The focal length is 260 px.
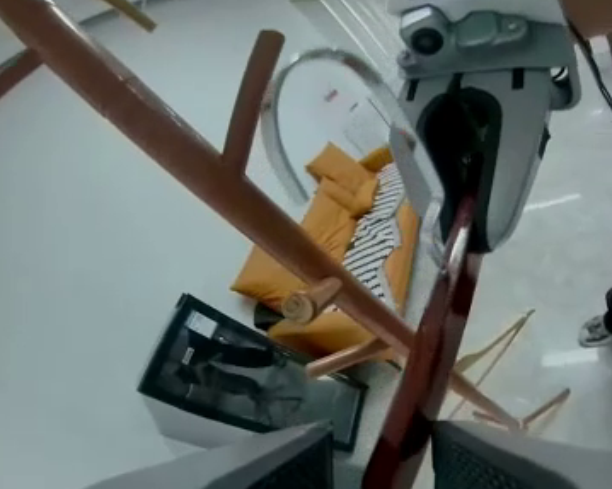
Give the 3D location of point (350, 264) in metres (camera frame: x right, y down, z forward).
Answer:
(0.263, 0.120, 1.536)

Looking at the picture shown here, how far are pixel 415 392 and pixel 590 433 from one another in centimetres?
106.7

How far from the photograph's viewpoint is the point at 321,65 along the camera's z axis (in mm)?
2564

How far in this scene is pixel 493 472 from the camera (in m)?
0.043

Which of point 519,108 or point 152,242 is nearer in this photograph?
point 519,108

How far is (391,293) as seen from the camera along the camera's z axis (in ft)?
3.757

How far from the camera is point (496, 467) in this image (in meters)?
0.043

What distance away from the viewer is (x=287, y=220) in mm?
186

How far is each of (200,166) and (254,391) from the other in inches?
41.60

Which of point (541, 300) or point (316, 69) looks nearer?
point (541, 300)

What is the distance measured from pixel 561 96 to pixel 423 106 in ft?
0.256

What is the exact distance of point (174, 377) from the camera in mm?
836

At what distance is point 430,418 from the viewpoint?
0.244 ft

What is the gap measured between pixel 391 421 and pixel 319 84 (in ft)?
9.545

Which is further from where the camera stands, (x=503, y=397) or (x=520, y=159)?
(x=503, y=397)

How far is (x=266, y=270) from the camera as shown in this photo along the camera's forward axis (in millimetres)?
1459

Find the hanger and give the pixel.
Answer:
[428, 339]

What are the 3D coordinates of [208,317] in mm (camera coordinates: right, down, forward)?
(-386, 271, 986)
